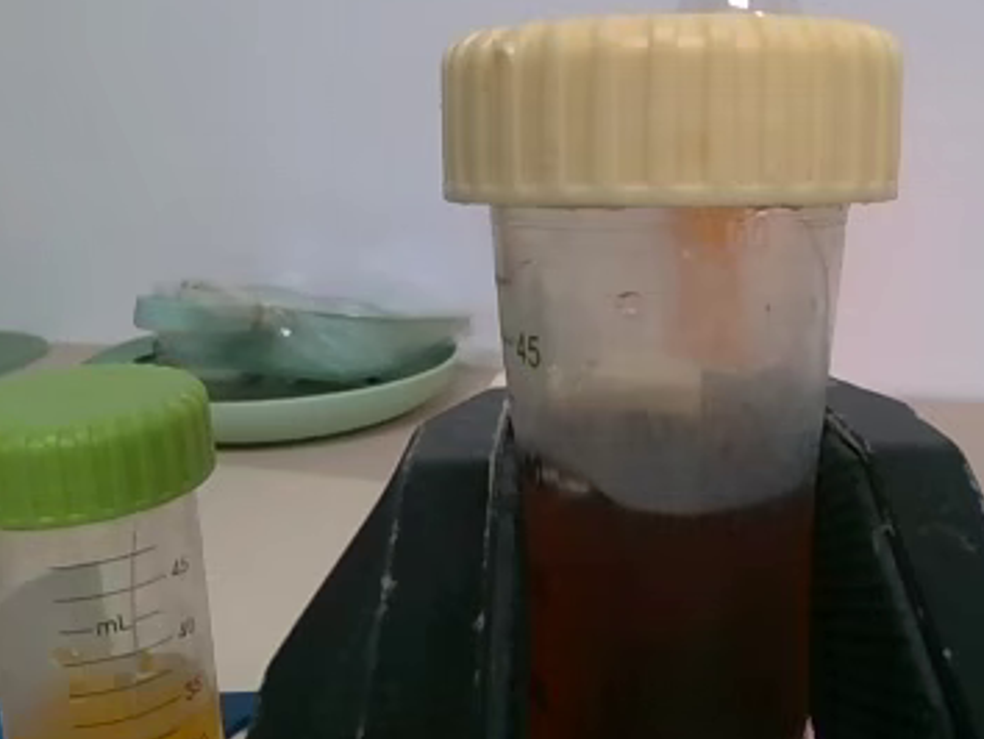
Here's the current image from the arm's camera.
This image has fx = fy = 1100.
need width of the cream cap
About 12 mm
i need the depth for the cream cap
About 69 mm
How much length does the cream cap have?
About 32 mm
